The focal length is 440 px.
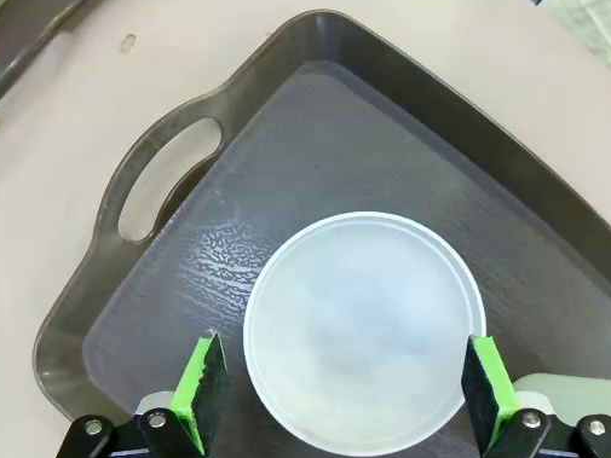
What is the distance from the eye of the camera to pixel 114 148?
0.256 metres

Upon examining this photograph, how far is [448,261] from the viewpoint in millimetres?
199

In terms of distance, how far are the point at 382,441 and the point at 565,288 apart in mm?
164

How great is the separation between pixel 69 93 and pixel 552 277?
346 millimetres

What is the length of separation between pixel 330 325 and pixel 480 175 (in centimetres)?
13.4

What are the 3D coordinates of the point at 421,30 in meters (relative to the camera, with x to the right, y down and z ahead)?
(0.081, -0.142, 0.282)

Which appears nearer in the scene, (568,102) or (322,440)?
(322,440)

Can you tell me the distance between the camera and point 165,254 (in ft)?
0.798

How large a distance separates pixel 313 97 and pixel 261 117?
0.115 ft

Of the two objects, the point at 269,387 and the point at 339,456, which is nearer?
the point at 269,387

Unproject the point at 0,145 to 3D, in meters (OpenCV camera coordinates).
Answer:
(-0.215, -0.058, 0.251)

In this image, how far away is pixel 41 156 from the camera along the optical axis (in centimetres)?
25.2

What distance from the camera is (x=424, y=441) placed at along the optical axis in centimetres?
23.2

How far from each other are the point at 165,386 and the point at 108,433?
0.501 ft

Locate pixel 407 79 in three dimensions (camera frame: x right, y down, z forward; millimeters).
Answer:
(61, -92, 252)

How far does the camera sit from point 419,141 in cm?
26.2

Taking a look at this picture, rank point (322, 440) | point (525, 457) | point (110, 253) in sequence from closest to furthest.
point (525, 457)
point (322, 440)
point (110, 253)

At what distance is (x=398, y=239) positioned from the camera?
206mm

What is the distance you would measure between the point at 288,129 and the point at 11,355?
23.1 centimetres

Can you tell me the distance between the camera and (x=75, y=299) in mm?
220

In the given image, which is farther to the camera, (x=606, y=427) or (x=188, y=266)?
(x=188, y=266)

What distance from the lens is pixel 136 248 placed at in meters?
0.237

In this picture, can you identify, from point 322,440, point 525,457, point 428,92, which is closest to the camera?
point 525,457
